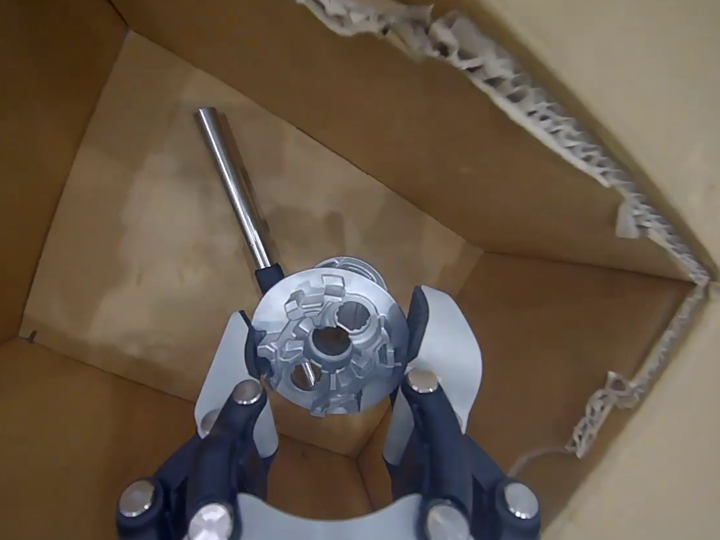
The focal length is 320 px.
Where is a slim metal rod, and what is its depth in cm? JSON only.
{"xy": [209, 119], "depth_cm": 20.0}
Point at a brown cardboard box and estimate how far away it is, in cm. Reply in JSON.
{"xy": [80, 316], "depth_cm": 22.3}
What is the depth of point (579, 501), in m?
0.136
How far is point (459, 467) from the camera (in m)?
0.068
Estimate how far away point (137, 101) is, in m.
0.201
